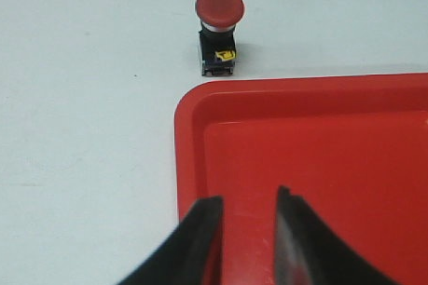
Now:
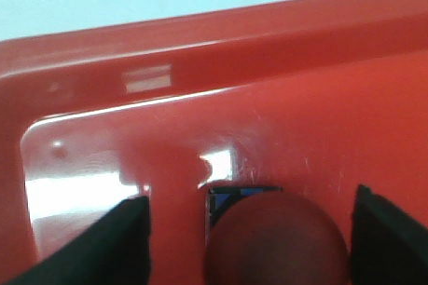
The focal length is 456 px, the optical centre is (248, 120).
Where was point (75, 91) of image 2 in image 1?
[234, 108]
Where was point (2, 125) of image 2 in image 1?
[201, 118]
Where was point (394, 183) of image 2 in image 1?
[386, 173]
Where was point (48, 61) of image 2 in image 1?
[229, 90]
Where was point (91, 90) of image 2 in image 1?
[240, 109]
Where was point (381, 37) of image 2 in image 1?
[376, 99]
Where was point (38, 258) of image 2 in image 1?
[208, 182]
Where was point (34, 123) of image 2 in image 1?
[211, 123]
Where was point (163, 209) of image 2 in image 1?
[267, 169]
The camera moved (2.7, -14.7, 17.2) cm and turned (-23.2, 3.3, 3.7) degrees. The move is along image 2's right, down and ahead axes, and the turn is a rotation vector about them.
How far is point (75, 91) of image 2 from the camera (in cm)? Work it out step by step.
Match in image 1: (234, 108)
Lens distortion: small
With the camera's turn undone = (234, 108) rotated by (23.2, -3.3, -3.7) degrees = (197, -88)
Disparity in y = -88 - 91 = -179 px
Pixels from centre = -88 - 120 = -208 px
Depth = (focal length * move down - pixels from centre * move ahead) / disparity = (456 * (-14.7) - (-208) * 17.2) / (-179) = (-6703.2 - (-3577.6)) / (-179) = -3125.6 / (-179) = 17.5 cm
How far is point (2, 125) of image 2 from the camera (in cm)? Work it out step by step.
Match in image 1: (201, 118)
Lens distortion: small
With the camera's turn undone = (201, 118) rotated by (23.2, -3.3, -3.7) degrees = (162, -74)
Disparity in y = -74 - 125 = -199 px
Pixels from centre = -74 - 120 = -194 px
Depth = (focal length * move down - pixels from centre * move ahead) / disparity = (456 * (-14.7) - (-194) * 17.2) / (-199) = (-6703.2 - (-3336.8)) / (-199) = -3366.4 / (-199) = 16.9 cm
